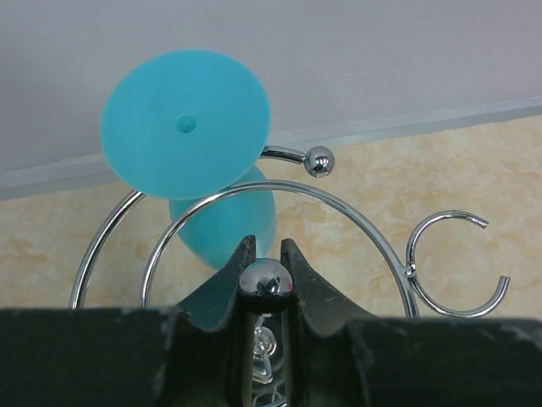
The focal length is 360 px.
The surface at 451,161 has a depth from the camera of 17.6 inches.
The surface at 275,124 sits 17.2 inches from the camera.
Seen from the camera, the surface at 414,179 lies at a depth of 17.2 inches.
